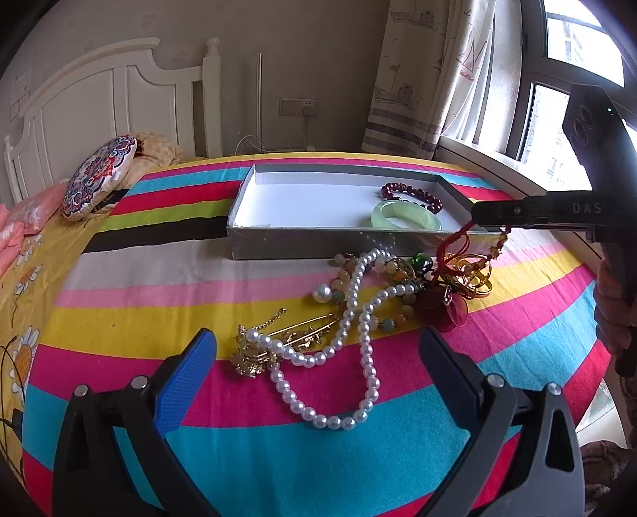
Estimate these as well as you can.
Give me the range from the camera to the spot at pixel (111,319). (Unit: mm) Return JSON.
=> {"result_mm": 140}
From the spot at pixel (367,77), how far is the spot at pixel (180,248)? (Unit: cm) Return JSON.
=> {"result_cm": 116}
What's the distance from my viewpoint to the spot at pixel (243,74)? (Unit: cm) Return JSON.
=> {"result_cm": 78}
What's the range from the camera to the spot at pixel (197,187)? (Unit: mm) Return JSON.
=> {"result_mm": 325}
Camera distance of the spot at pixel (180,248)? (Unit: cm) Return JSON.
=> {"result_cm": 21}
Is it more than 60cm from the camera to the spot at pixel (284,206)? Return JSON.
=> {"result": false}
